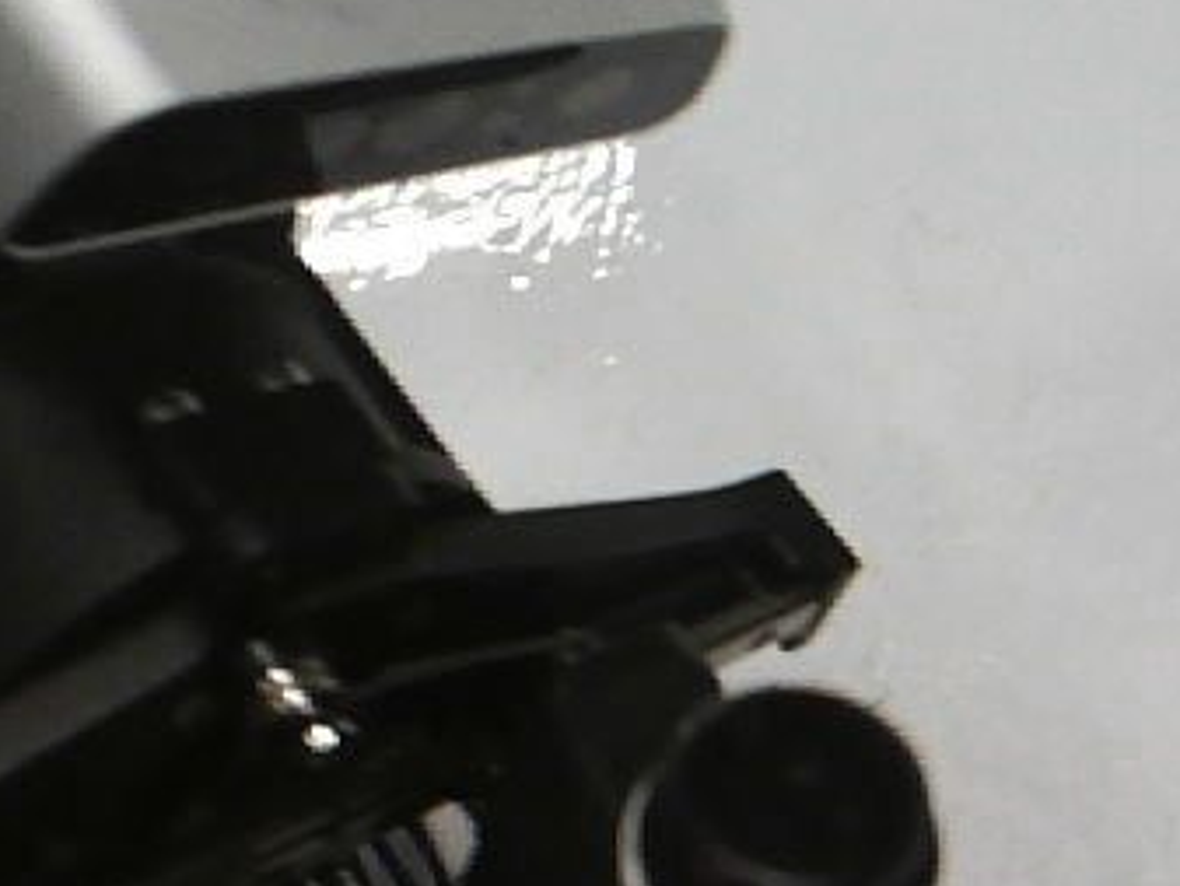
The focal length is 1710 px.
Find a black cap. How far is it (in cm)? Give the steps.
Pixel: (789, 852)
Edge pixels: (642, 833), (936, 833)
Apparent size = 936 - 642 = 294 px
Actual size ≈ 1.4 cm
Distance from the camera = focal length × actual size / apparent size = 1710 × 1.4 / 294 = 8.1 cm
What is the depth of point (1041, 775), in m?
0.310
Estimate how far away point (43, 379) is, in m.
0.163
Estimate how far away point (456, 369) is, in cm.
47.0
